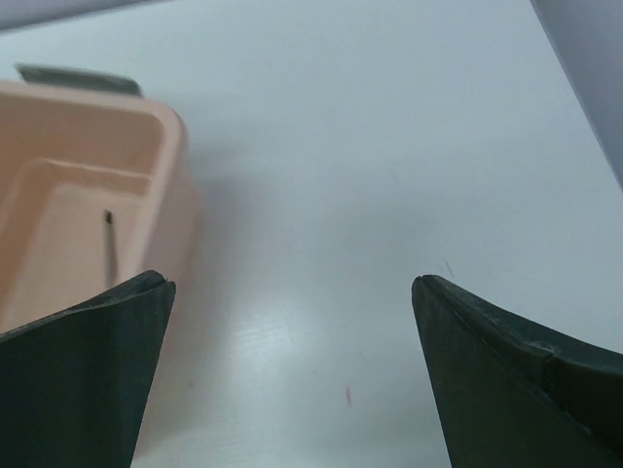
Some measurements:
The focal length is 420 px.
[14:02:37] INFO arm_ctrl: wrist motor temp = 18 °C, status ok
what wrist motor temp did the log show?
the log showed a wrist motor temp of 18 °c.
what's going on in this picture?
two dark gripper fingers are held apart over a pale, shiny tabletop, with a light pink plastic bin on the left that has a thin dark object in it.
Camera-to-bin at (169,124) range? (Unit: meters)
0.269 meters
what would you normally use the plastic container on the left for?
holding or sorting small items
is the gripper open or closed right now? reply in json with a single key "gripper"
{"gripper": "open"}
Tell me the distance from the viewpoint to the point at (432,401). (Unit: meters)
0.360 meters
